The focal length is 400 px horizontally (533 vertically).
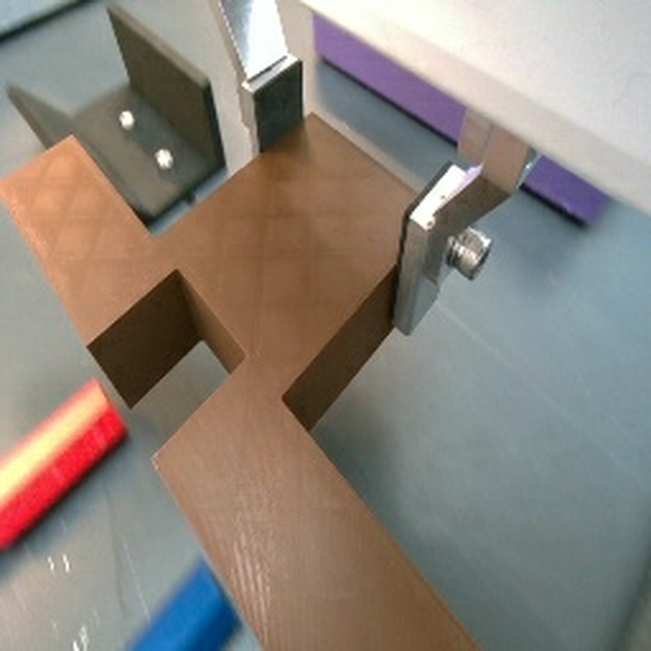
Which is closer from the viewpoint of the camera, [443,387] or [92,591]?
[92,591]

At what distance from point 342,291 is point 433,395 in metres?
0.090

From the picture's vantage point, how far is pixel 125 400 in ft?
0.446

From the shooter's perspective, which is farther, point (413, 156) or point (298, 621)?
point (413, 156)

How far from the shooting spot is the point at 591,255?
226mm

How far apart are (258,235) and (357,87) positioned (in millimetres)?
218

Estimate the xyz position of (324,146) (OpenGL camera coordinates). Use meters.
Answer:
(0.002, 0.052, -0.153)

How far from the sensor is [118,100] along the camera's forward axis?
30.4 centimetres

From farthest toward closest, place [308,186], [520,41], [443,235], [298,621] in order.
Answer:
1. [308,186]
2. [443,235]
3. [298,621]
4. [520,41]

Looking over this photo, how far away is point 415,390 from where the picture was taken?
0.192 m

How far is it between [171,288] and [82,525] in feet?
0.325

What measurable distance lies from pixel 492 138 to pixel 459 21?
0.034m

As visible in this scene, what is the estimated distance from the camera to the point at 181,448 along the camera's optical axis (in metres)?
0.098

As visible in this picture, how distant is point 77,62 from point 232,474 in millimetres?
371

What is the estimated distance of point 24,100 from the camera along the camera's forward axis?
0.252 m

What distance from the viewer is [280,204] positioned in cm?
13.9

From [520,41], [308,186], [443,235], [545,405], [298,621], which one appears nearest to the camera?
[520,41]

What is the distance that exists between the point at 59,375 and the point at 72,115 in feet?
0.574

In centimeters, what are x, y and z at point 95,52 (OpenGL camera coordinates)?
(-20.0, 18.3, -35.2)

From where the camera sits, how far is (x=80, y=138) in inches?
10.83

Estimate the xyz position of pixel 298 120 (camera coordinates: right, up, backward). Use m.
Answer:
(-0.008, 0.062, -0.159)

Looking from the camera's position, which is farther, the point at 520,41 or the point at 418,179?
the point at 418,179

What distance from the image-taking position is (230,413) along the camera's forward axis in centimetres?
10.3
